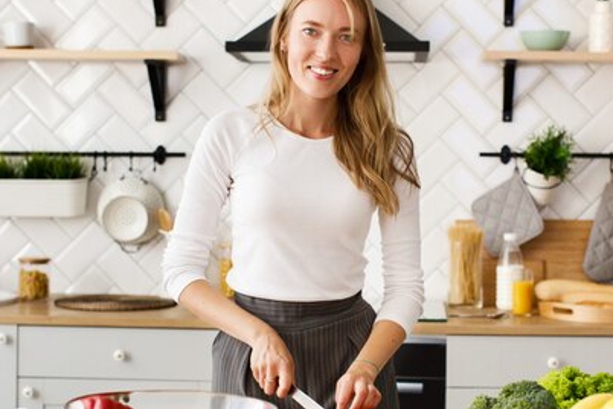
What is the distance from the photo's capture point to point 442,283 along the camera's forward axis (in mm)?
4056

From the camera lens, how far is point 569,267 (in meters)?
4.03

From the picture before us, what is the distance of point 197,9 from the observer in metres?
4.12

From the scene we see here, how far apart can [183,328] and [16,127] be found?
114 centimetres

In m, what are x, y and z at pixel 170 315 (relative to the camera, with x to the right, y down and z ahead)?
(-0.43, 0.35, 3.65)

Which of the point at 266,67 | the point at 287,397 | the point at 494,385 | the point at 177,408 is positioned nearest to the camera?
the point at 177,408

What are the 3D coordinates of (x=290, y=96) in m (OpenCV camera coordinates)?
(-0.03, -0.23, 2.45)

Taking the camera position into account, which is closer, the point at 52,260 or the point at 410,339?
the point at 410,339

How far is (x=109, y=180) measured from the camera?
4168mm

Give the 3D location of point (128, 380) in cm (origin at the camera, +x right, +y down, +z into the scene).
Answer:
(-55, 54, 357)

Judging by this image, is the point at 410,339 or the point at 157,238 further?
the point at 157,238

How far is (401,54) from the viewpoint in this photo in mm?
3784

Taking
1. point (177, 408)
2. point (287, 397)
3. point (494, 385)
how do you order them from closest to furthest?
point (177, 408)
point (287, 397)
point (494, 385)

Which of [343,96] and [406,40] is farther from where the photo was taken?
[406,40]

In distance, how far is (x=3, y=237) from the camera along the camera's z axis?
13.8 feet

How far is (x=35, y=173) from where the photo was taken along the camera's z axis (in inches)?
161

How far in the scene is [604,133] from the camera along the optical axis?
4.04m

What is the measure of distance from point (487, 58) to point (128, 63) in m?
1.27

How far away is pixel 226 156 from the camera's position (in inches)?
94.7

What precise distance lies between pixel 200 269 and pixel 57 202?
5.99 feet

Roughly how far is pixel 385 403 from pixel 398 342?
0.65 feet

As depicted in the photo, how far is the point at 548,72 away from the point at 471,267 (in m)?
0.74

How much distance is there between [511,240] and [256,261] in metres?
1.67
